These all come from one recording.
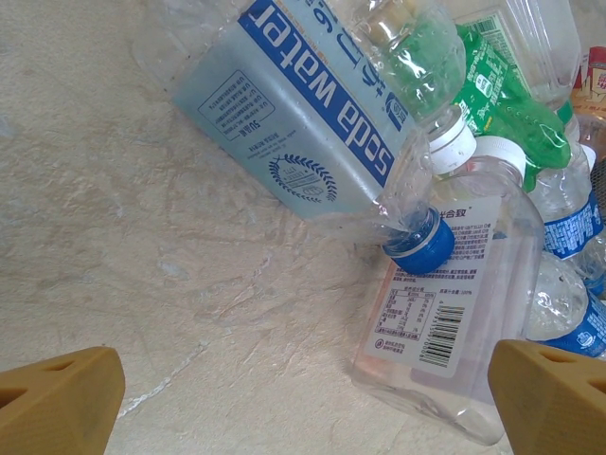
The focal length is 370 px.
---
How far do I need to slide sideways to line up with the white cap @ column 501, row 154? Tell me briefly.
I'd say 11.1 centimetres to the right.
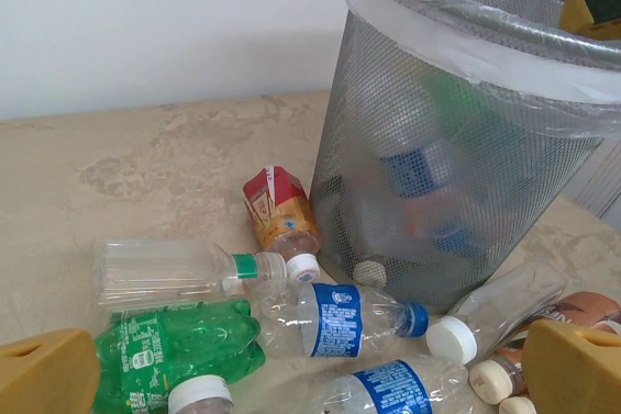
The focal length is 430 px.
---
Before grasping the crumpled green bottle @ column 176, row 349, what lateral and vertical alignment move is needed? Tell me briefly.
Approximately 9.1 centimetres to the left and 16.4 centimetres down.
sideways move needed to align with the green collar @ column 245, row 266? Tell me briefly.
5.2 centimetres to the left to line up with the green collar @ column 245, row 266.
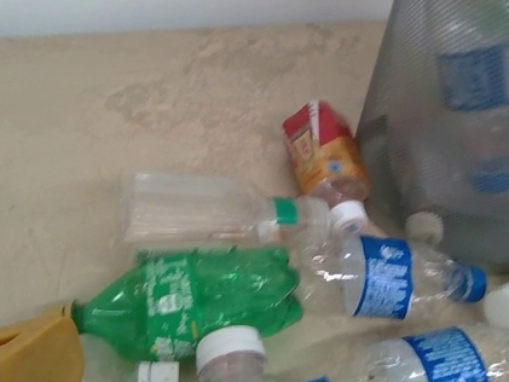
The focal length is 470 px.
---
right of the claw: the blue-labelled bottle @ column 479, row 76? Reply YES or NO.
YES
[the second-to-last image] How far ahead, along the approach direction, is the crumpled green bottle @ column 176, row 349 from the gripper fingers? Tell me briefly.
Around 15.0 centimetres forward.
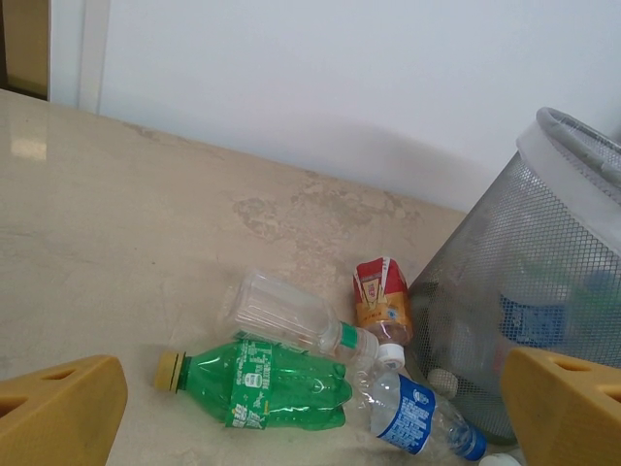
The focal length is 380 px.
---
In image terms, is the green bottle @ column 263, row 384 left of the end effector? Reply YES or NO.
YES
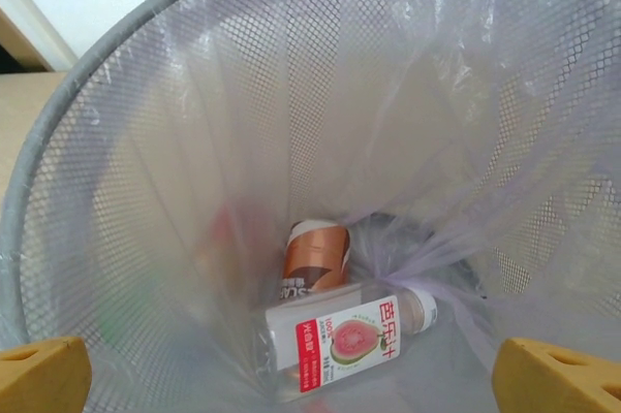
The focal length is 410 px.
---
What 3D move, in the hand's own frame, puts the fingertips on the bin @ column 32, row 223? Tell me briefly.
I'd say 9.6 centimetres to the left, 0.1 centimetres up and 6.2 centimetres forward.
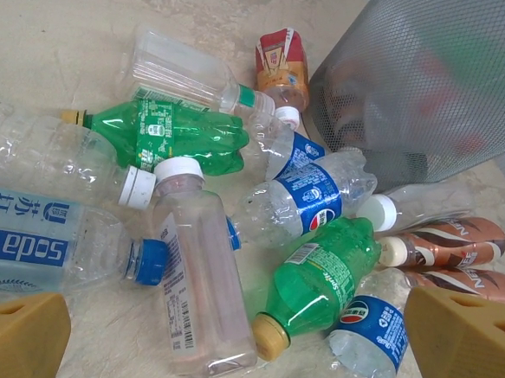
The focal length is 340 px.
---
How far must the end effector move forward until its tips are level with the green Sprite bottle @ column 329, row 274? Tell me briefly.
It's 13.8 centimetres.
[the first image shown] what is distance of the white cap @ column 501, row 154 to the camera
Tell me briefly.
Roughly 20.4 centimetres from the viewpoint.
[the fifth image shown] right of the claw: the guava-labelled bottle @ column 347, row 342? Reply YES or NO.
YES
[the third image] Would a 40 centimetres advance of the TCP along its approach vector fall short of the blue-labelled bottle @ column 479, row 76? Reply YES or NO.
NO
